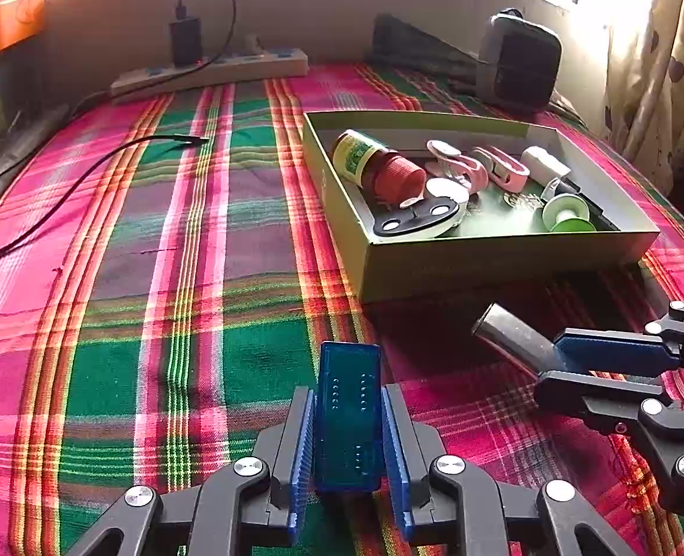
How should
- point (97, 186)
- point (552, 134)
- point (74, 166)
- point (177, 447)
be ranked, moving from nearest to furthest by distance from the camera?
point (177, 447) → point (97, 186) → point (74, 166) → point (552, 134)

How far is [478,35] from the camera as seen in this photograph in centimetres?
49.5

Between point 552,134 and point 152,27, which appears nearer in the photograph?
point 552,134

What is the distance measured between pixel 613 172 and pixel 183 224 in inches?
18.21

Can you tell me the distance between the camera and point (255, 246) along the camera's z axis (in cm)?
18.6

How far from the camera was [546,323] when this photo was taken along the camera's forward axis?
6.65 inches

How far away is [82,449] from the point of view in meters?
0.10

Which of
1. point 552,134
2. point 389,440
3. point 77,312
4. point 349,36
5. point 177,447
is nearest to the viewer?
point 389,440

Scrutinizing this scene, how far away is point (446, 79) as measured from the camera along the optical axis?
0.48 meters

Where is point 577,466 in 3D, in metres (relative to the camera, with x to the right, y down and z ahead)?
(0.102, 0.079, 0.115)

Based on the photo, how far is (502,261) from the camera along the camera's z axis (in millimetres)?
164

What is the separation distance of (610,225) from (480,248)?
0.466 feet

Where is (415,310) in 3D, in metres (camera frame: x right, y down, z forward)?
(0.035, 0.015, 0.167)

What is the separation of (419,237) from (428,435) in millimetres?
104

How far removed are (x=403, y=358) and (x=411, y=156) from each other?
6.92 inches

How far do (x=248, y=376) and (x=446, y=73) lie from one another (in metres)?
0.54

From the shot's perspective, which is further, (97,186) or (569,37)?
(569,37)

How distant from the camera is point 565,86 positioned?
575 mm

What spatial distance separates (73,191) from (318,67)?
0.37 meters

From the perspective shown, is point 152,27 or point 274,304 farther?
point 152,27

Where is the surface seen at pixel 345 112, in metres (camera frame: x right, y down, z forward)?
(0.002, -0.118, 0.240)

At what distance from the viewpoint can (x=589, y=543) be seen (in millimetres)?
44

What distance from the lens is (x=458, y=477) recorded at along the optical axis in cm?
7.0
